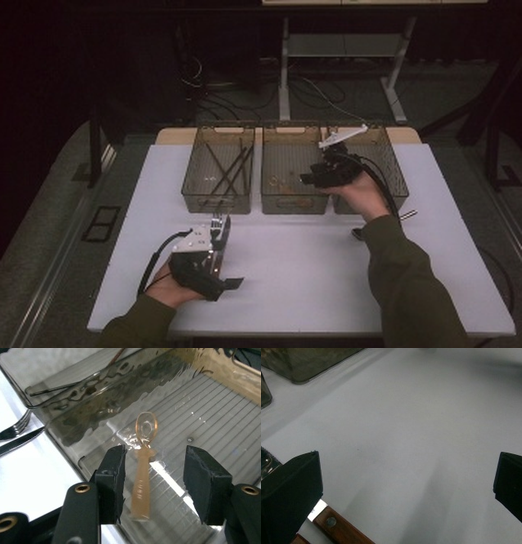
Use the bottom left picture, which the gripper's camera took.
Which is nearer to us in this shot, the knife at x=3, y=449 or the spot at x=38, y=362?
Looks like the knife at x=3, y=449.
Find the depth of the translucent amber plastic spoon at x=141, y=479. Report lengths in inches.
Maybe 8 in.
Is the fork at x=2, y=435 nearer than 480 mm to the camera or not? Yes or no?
yes
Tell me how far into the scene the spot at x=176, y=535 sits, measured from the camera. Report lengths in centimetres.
Close to 17 cm.
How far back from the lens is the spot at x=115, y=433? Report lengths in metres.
Estimated at 0.24 m.
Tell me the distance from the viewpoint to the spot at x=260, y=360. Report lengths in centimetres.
The camera is 22 cm from the spot at x=260, y=360.
